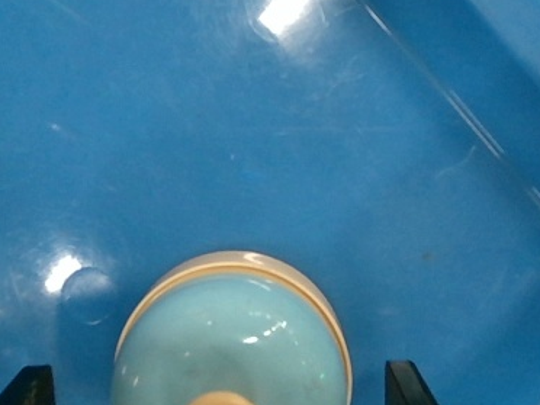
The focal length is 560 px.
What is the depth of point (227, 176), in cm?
16.0
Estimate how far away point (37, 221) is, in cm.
16.1
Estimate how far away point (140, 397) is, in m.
0.14
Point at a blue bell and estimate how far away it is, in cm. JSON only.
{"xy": [232, 395], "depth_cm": 13.3}
